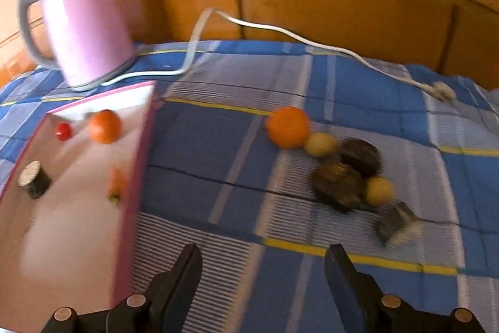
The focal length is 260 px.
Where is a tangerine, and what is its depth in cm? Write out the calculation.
Position in the image: (288, 124)
Edge pixels: (285, 106), (290, 148)
Apparent size = sqrt((290 - 285)**2 + (148 - 106)**2) = 42 px
True size ~ 4.0 cm
Distance from the camera = focal length * true size / apparent size = 260 * 4.0 / 42 = 24.8 cm
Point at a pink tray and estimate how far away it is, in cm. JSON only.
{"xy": [53, 251], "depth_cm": 17.5}
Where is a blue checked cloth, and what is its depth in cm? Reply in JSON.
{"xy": [276, 330], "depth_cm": 14.8}
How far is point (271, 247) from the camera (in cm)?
19.0
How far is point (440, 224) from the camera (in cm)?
19.5
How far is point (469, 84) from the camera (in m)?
0.365
